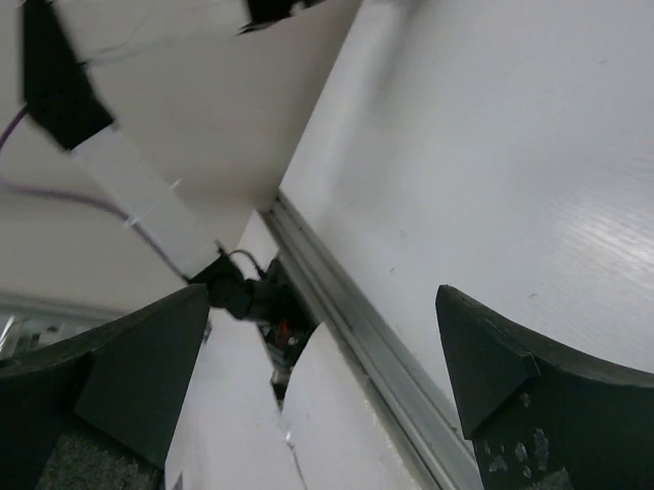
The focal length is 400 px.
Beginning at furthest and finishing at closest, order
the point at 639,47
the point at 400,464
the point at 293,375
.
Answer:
the point at 293,375
the point at 400,464
the point at 639,47

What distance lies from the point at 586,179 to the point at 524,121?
8.2 centimetres

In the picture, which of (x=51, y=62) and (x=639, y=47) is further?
(x=51, y=62)

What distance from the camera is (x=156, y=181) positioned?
45.4cm

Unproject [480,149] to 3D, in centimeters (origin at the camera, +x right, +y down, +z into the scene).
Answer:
(13.3, -8.5, 36.6)

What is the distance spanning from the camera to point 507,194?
32.9 cm

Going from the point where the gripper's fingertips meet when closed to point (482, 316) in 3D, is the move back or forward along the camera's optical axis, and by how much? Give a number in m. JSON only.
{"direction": "back", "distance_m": 0.042}

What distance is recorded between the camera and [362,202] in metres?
0.510

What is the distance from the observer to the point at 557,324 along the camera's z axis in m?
0.267

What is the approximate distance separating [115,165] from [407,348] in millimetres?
356

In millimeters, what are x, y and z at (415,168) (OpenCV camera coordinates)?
(87, -80, 438)

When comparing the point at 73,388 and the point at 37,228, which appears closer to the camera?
the point at 73,388

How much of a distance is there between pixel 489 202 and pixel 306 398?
1.032 ft

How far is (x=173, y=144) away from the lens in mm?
724

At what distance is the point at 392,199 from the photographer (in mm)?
458

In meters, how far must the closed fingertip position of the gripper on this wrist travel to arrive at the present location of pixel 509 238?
0.221

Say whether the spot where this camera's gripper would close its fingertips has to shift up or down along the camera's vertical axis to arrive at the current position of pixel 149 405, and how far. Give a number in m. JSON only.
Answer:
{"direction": "down", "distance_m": 0.024}

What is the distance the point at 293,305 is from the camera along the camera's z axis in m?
0.568

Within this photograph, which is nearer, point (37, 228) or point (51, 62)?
point (51, 62)

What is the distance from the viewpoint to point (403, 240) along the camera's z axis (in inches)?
16.66

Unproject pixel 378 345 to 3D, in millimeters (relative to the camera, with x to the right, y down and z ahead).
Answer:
(44, 107, 415)

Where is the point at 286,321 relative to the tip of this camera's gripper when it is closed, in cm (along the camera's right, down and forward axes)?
(-6.3, 9.1, 41.2)

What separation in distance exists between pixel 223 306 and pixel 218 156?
0.351 meters

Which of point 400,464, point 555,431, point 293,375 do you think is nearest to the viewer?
point 555,431

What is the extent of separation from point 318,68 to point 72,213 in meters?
0.516

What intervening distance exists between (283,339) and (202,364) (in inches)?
16.12

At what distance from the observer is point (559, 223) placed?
0.284 meters
